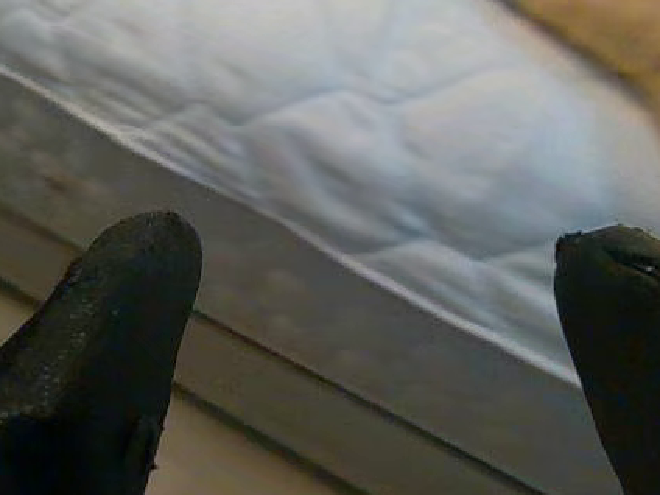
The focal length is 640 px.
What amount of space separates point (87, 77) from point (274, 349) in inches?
11.68

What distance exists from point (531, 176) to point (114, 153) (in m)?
0.340

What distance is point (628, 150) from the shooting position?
347mm

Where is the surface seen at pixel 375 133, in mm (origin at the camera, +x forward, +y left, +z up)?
(406, -29, 73)

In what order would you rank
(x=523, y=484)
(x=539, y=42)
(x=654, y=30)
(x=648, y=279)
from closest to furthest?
1. (x=648, y=279)
2. (x=654, y=30)
3. (x=539, y=42)
4. (x=523, y=484)

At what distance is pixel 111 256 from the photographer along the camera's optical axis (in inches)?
3.25

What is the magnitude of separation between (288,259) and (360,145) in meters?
0.126

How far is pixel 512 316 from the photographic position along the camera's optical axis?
1.315 feet

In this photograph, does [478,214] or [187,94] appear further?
[187,94]

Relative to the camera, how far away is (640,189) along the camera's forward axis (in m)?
0.341

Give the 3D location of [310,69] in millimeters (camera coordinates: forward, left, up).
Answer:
(423, 13, 119)

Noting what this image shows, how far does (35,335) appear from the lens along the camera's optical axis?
6.8 centimetres

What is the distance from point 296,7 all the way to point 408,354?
10.60 inches

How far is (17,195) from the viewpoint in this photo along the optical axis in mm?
718

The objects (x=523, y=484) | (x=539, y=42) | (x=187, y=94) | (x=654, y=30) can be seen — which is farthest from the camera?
(x=523, y=484)

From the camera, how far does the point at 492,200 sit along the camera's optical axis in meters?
0.379

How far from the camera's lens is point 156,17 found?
468mm

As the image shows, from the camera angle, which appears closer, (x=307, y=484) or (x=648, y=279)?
(x=648, y=279)

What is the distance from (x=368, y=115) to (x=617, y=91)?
14.7cm

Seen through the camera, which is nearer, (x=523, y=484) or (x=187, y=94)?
(x=187, y=94)

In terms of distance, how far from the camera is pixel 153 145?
1.605ft

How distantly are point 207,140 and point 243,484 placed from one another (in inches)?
20.56

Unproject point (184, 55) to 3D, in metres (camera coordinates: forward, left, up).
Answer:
(0.456, 0.106, 0.139)
